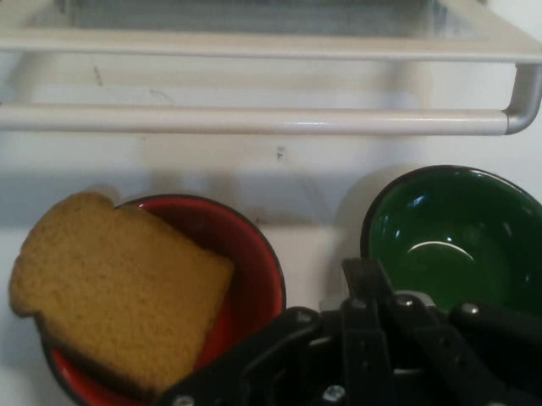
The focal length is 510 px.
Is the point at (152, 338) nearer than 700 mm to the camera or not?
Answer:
Yes
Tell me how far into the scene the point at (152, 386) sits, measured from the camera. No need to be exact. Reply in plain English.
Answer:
Judging by eye, the point at (152, 386) is 317 mm from the camera.
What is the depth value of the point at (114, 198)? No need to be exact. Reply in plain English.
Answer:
The point at (114, 198) is at a depth of 436 mm.
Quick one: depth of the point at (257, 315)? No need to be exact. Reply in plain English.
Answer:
The distance from the camera to the point at (257, 315) is 360 mm.
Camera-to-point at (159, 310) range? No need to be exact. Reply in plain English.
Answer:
The image puts the point at (159, 310) at a depth of 335 mm.
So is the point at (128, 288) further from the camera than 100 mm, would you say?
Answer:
Yes
